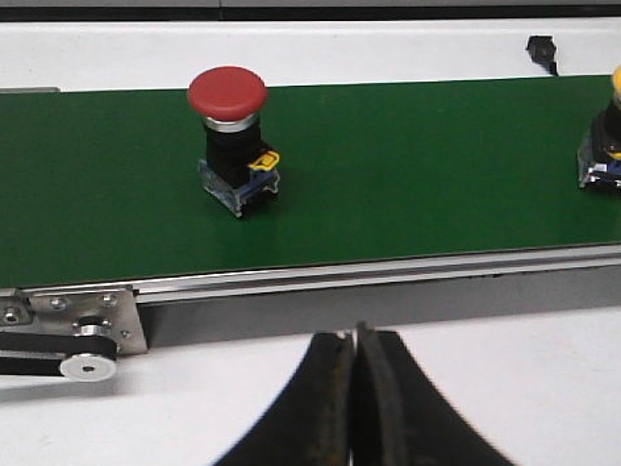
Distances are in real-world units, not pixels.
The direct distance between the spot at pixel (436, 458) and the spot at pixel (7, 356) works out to 31 cm.
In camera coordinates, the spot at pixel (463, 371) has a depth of 39 cm.
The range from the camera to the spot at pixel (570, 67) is 58 cm.
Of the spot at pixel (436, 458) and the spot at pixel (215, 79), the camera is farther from the spot at pixel (215, 79).
